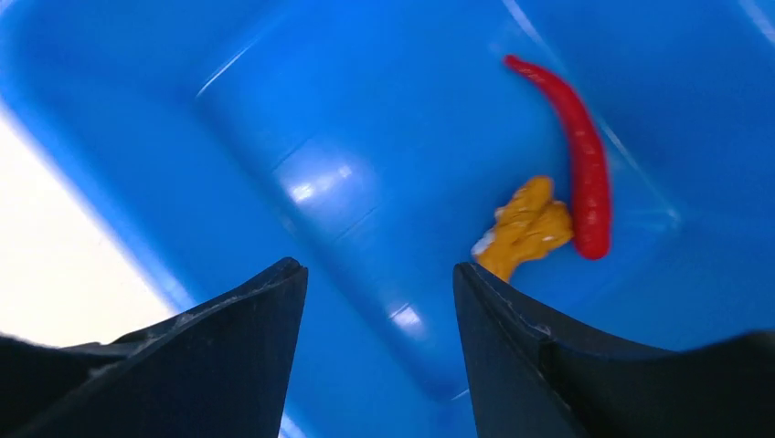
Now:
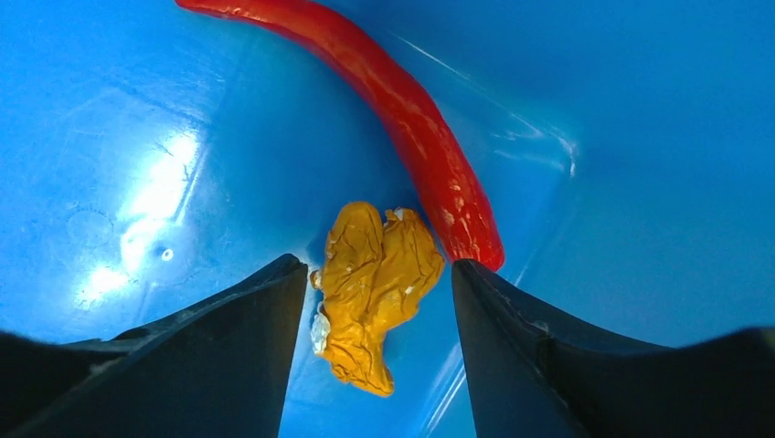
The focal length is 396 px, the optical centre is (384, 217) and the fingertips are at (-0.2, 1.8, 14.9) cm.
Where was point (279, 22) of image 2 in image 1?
[545, 84]
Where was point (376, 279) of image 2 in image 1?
[531, 226]
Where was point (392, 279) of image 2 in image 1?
[539, 229]
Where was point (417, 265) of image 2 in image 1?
[556, 230]
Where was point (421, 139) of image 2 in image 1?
[589, 171]
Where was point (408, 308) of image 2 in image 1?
[541, 251]
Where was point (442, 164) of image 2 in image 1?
[594, 190]
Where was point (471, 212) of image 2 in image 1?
[599, 221]
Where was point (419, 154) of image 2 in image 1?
[583, 180]
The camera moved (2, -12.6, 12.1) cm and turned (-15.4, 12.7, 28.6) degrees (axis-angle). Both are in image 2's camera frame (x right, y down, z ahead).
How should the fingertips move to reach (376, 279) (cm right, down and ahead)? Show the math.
Match in image 1: (531, 226)
Lens distortion: small
Corrected for the turn = (531, 226) rotated by (15.4, -12.7, -28.6) degrees = (405, 73)
Shift in y = 73 - 279 = -206 px
Pixels from centre = 73 - 217 = -144 px
Depth = (focal length × move down - pixels from centre × move ahead) / shift = (396 × (-12.6) - (-144) × 12.1) / (-206) = (-4989.6 - (-1742.4)) / (-206) = -3247.2 / (-206) = 15.8 cm
Right of the camera = (x - centre x) × depth / focal length = (376 - 384) × 15.8 / 396 = -0.3 cm
Down from the camera = (y - centre y) × depth / focal length = (279 - 217) × 15.8 / 396 = 2.5 cm
From the fingertips = (right, down, depth) - fingertips = (-0.3, 2.5, 15.8) - (-0.2, 1.8, 14.9) = (-0.1, 0.7, 0.9) cm
Is that point where the fingertips would close? maybe
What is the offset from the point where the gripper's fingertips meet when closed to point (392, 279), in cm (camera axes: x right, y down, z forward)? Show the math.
Match in image 1: (539, 229)
Lens distortion: small
Corrected for the turn = (539, 229) rotated by (15.4, -12.7, -28.6) degrees = (413, 72)
Shift in y = 72 - 279 = -207 px
Pixels from centre = 72 - 217 = -145 px
Depth = (focal length × move down - pixels from centre × move ahead) / shift = (396 × (-12.6) - (-145) × 12.1) / (-207) = (-4989.6 - (-1754.5)) / (-207) = -3235.1 / (-207) = 15.6 cm
Right of the camera = (x - centre x) × depth / focal length = (392 - 384) × 15.6 / 396 = 0.3 cm
Down from the camera = (y - centre y) × depth / focal length = (279 - 217) × 15.6 / 396 = 2.4 cm
From the fingertips = (right, down, depth) - fingertips = (0.3, 2.4, 15.6) - (-0.2, 1.8, 14.9) = (0.5, 0.6, 0.7) cm
Is that point where the fingertips would close? maybe
